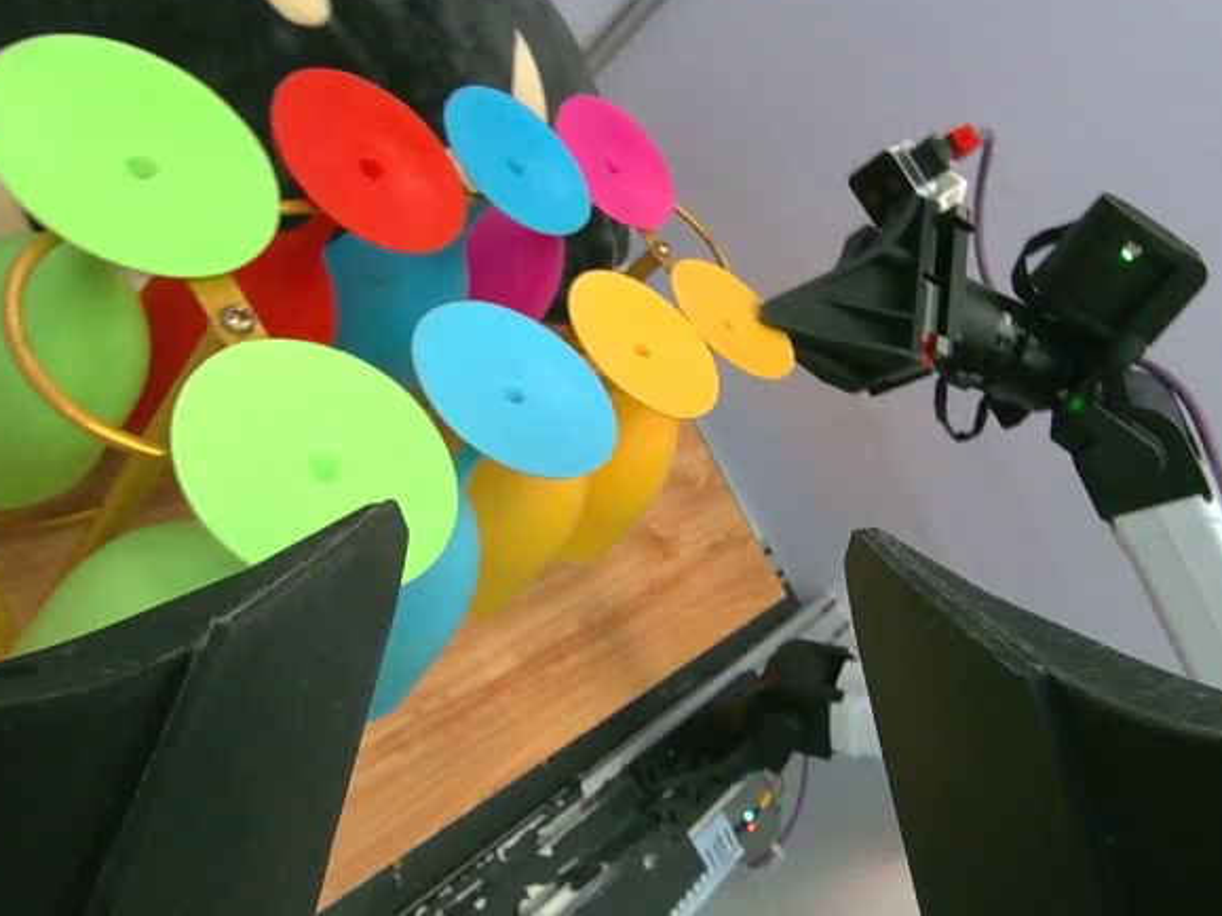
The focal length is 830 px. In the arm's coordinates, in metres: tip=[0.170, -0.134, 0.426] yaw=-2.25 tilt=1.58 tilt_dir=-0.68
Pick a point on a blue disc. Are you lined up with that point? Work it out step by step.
Blue disc: at (511, 155)
Spot straight below the gripper: (410, 655)
Offset right in the image ≈ 0.005 m
Offset up in the image ≈ 0.230 m
Image right, in the arm's axes = (cos(yaw), sin(yaw)) = (cos(-2.25), sin(-2.25)) = (-0.628, -0.778)
Image up, in the arm's axes = (-sin(yaw), cos(yaw)) = (0.778, -0.628)
Move = offset right × image right + offset up × image up = 0.005 × (-0.628, -0.778) + 0.230 × (0.778, -0.628) = (0.176, -0.148) m
Goal = tip + move = (0.170, -0.134) + (0.176, -0.148) = (0.346, -0.282) m
Length of the move = √(0.176² + (-0.148)²) = 0.230 m
Lined up (within 0.02 m)? 0.230 ≥ 0.02, so no
